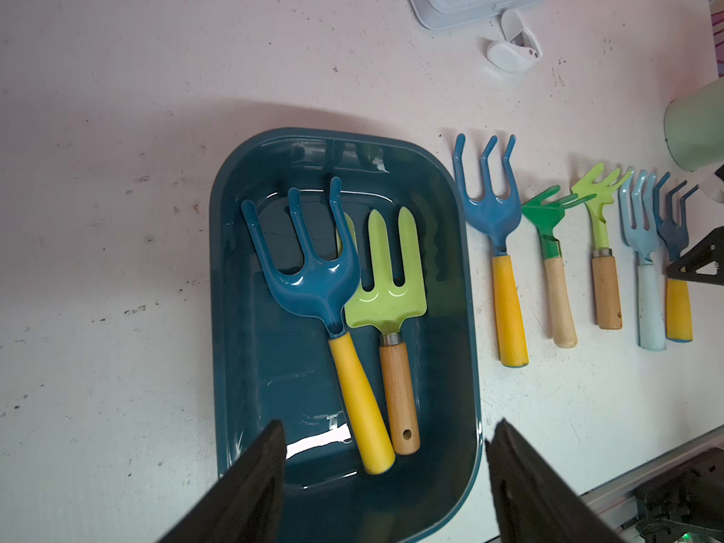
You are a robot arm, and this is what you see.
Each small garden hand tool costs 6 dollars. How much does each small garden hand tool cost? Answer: 6 dollars
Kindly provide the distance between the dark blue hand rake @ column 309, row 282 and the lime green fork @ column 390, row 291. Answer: approx 0.068 meters
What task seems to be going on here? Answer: sorting hand tools into a tray
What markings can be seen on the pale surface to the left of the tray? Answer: small dark specks and scuffs
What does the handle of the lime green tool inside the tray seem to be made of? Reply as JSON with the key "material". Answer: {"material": "wood"}
